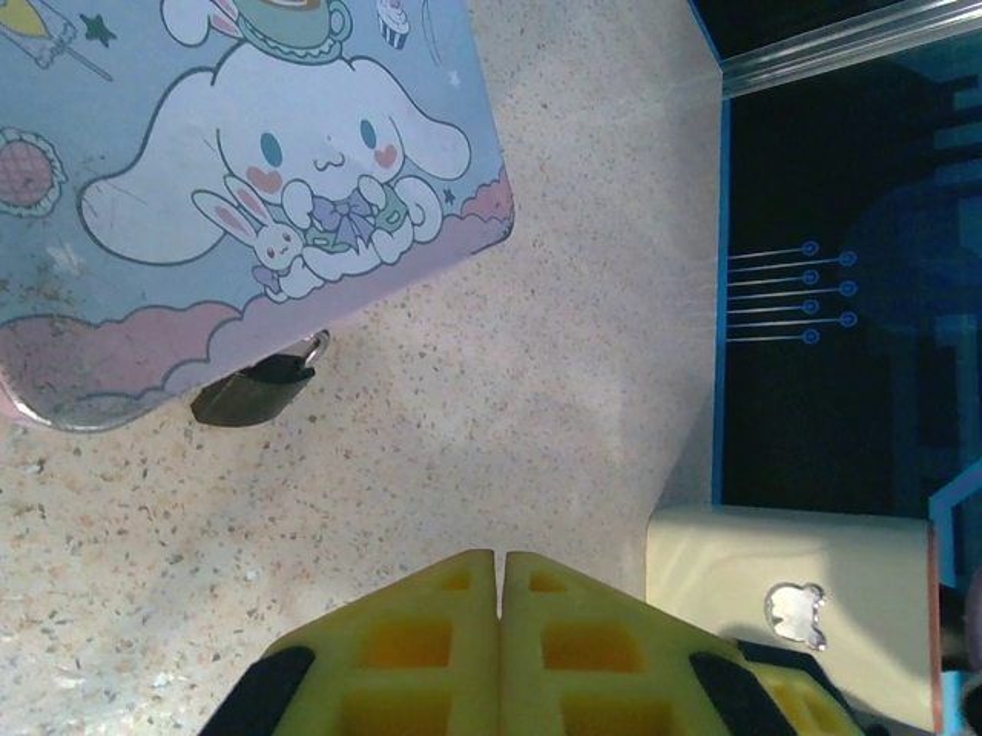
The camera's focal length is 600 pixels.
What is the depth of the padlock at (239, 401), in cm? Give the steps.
True span ~ 4.0 cm
Edge pixels: (200, 421), (312, 367)
Span in the image = sqrt((312 - 200)**2 + (421 - 367)**2) = 124 px
Distance from the camera = focal length * true span / span in the image = 600 * 4.0 / 124 = 19.4 cm
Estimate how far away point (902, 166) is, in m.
0.670
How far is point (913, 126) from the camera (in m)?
0.671
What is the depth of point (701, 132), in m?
0.673
